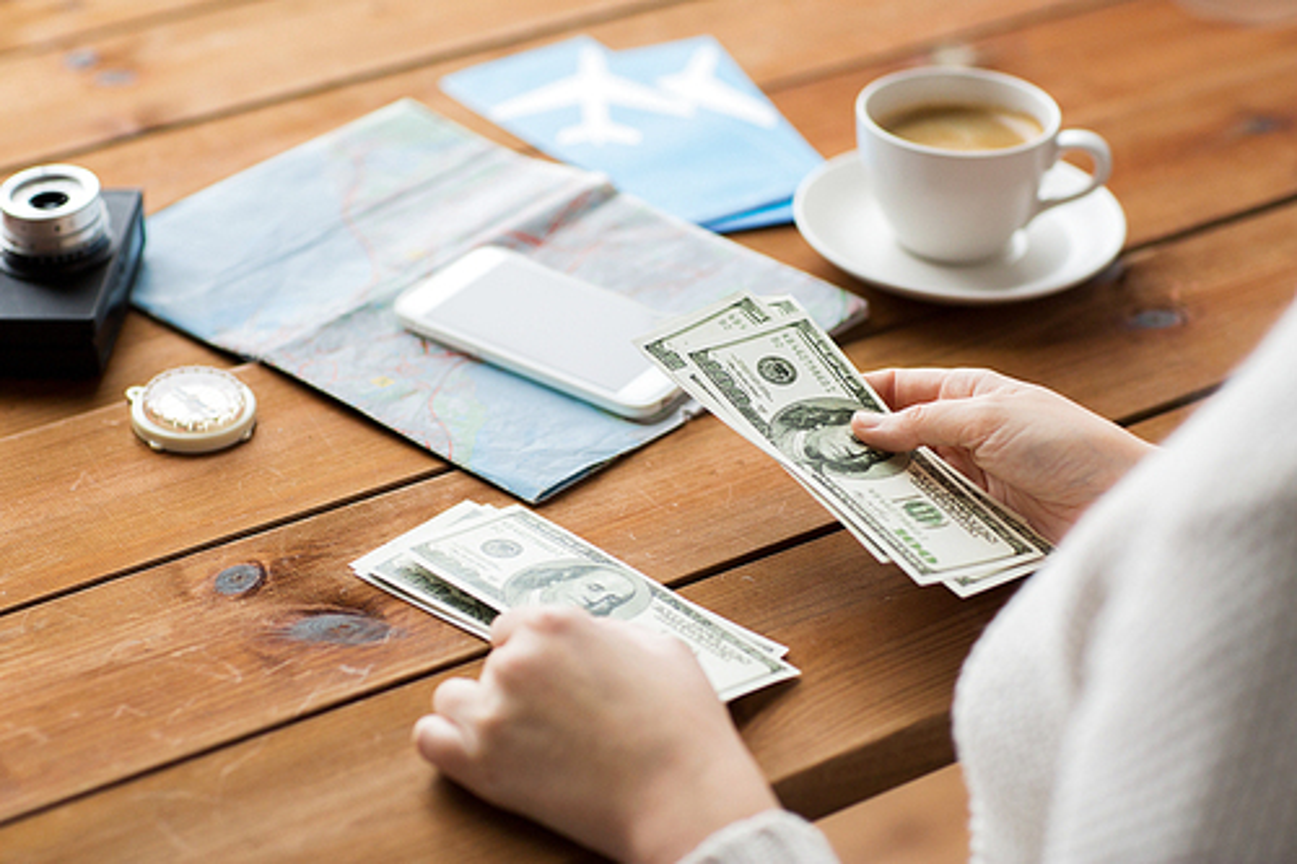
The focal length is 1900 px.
Operator: What width must the gripper clear to close on the white coffee cup near x=966, y=180?
Robot: 0.081 m
Operator: Next: overall length of the white saucer near x=989, y=281.
Robot: 0.140 m
Operator: Depth to the blue printed paper near x=652, y=125, please.
Robot: 0.918 m
Operator: Camera-to-white smartphone near x=543, y=328 range?
Robot: 0.764 m
Operator: If you measured the dollar banknote near x=556, y=574 with a tape, what would you get along its longest side?
Robot: 0.156 m
